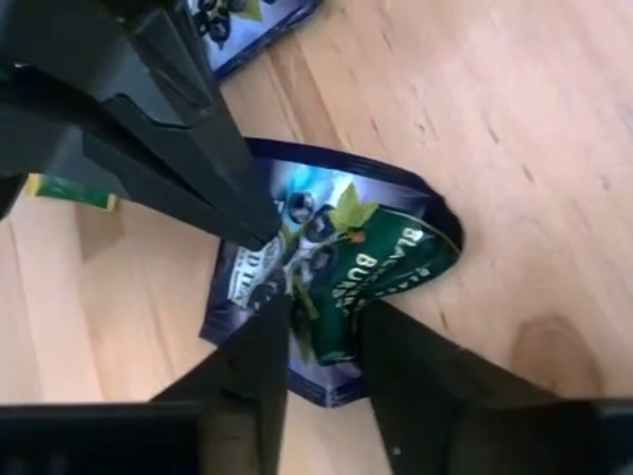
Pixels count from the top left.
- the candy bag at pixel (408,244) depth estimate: 9 centimeters
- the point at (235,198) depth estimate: 10 centimeters
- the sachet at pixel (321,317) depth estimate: 10 centimeters
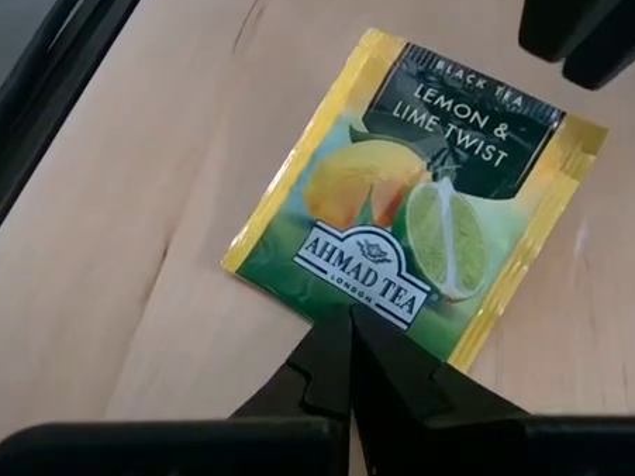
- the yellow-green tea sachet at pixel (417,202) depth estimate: 12 centimeters
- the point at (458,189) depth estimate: 12 centimeters
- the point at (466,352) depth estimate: 11 centimeters
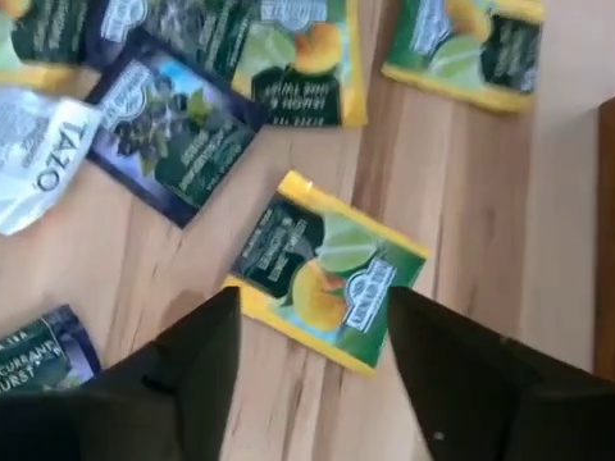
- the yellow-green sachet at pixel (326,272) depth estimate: 19 centimeters
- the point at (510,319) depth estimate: 20 centimeters
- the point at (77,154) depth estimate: 18 centimeters
